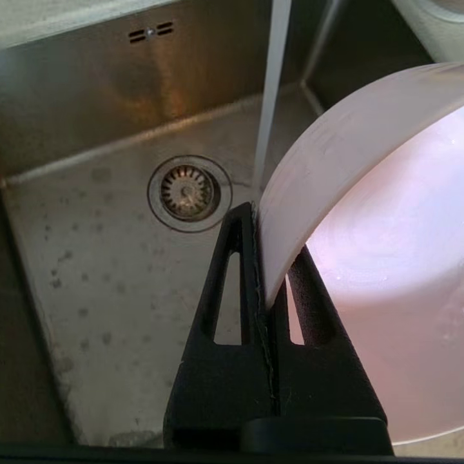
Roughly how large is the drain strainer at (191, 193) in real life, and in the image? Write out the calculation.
Real span ≈ 11.1 cm
Endpoints: (148, 193), (231, 193)
Span in pixels = 231 - 148 = 83 px
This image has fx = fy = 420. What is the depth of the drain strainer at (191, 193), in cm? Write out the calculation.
Distance from the camera = focal length × real span / span in pixels = 420 × 11.1 / 83 = 56.2 cm
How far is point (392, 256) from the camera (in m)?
0.17
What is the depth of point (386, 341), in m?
0.16
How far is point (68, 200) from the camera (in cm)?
55.1
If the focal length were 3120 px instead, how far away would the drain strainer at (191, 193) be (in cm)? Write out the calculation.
Distance from the camera = focal length × real span / span in pixels = 3120 × 11.1 / 83 = 417.3 cm
